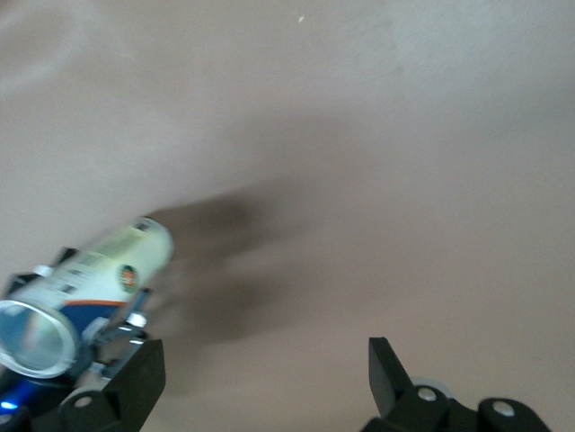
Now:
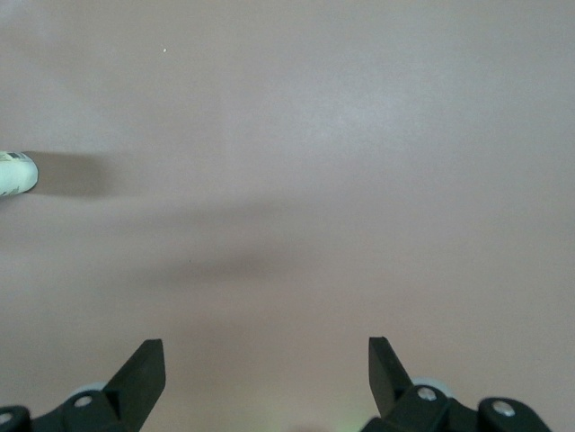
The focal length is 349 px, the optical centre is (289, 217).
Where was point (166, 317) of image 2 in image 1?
[359, 377]
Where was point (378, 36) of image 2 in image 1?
out of view
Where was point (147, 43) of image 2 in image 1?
[270, 18]
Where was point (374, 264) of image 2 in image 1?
out of view
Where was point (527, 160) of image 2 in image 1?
out of view
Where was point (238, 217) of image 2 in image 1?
[446, 241]
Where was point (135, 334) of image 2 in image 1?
[322, 399]
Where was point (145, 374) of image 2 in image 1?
on the gripper
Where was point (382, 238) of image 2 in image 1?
out of view
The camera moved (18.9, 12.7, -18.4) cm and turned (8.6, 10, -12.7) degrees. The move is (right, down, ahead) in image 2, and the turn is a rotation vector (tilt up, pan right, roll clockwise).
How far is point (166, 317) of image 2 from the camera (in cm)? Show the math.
In image 1: (359, 377)
Lens distortion: small
Without the rotation = (359, 377) rotated by (-8.6, -10, 12.7) degrees = (255, 449)
Disparity in y = 449 - 317 = 132 px
Pixels from centre = 449 - 217 = 232 px
Depth = (focal length * move down - pixels from centre * move ahead) / disparity = (349 * 12.7 - 232 * (-18.4)) / 132 = (4432.3 - (-4268.8)) / 132 = 8701.1 / 132 = 65.9 cm
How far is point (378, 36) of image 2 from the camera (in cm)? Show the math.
In image 1: out of view, so can't triangulate
Depth ~ 55.8 cm
